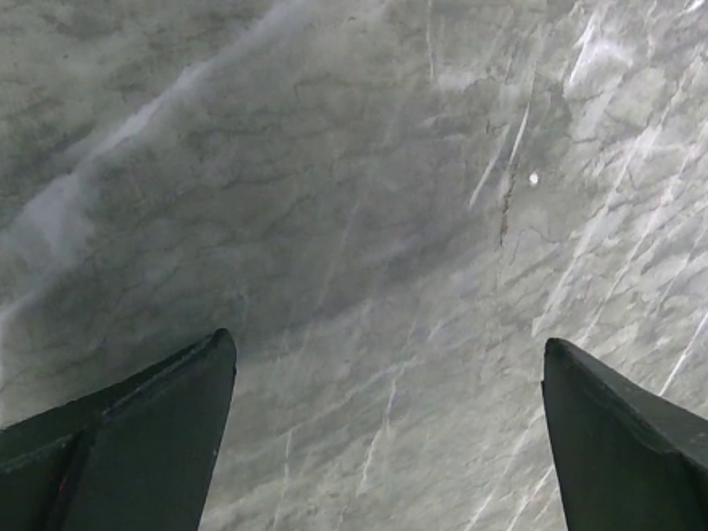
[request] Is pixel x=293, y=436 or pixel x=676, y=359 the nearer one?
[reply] pixel x=293, y=436
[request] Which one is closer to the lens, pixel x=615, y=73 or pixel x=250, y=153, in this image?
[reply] pixel x=250, y=153
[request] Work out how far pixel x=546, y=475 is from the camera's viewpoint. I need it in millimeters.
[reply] about 262 millimeters
